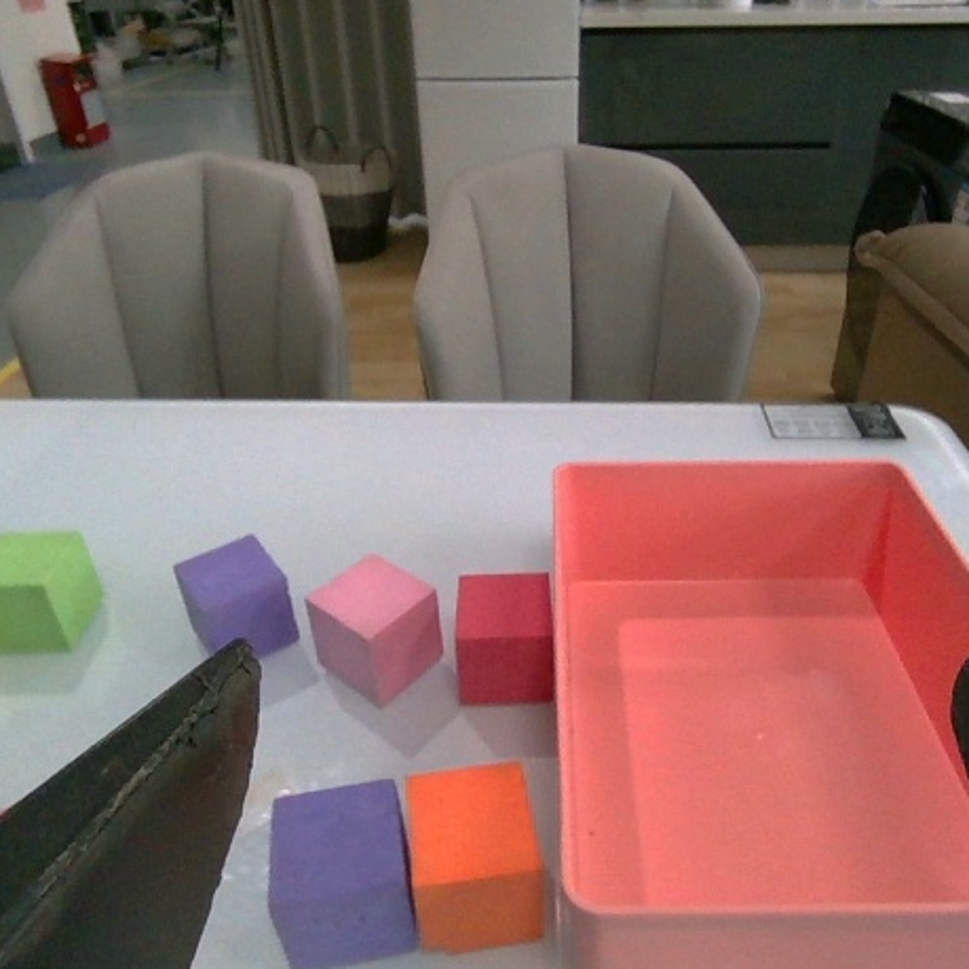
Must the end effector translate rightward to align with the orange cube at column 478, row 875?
No

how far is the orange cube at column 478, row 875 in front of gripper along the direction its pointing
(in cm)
Roughly 16.7 centimeters ahead of the tips.

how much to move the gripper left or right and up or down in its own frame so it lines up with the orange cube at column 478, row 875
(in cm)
Shift 3.5 centimeters left and 27.4 centimeters down.

